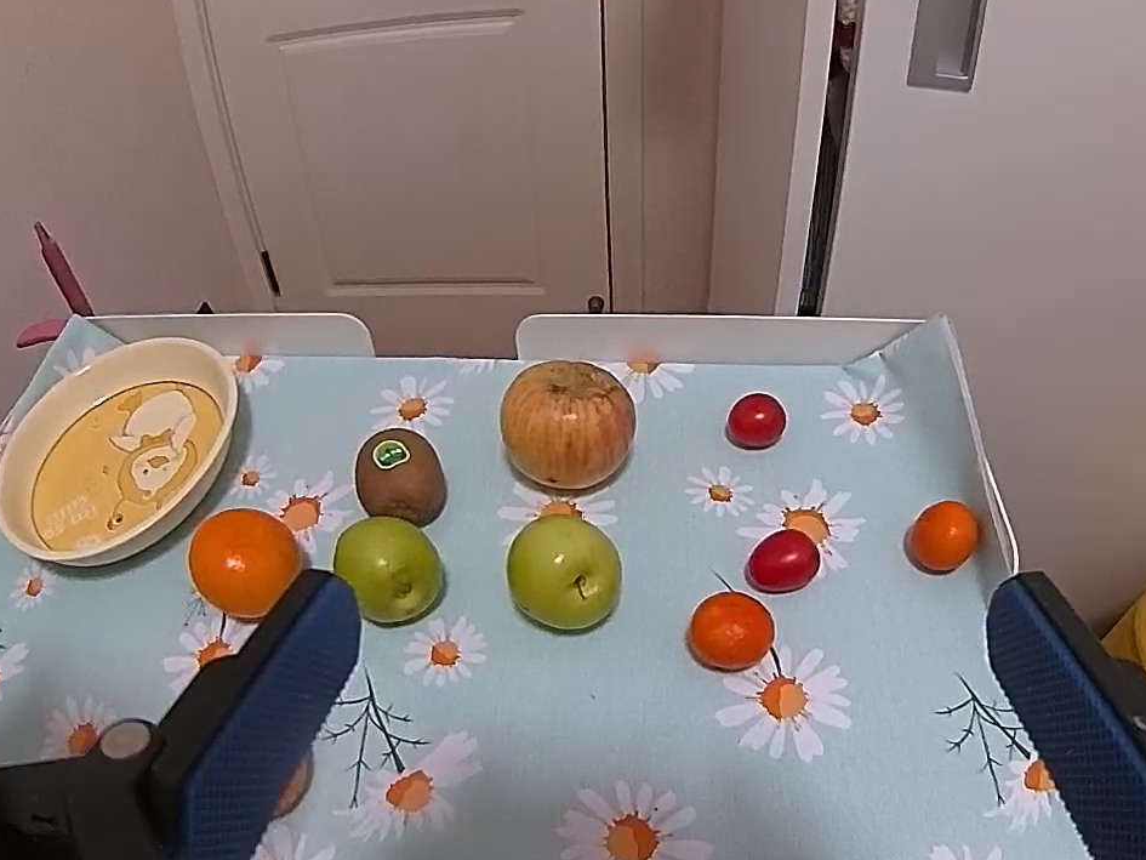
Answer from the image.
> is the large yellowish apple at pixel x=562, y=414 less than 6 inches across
Yes
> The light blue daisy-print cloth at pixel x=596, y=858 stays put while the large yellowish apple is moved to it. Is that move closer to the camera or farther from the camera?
Closer
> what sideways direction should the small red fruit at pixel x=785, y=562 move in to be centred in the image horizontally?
Left
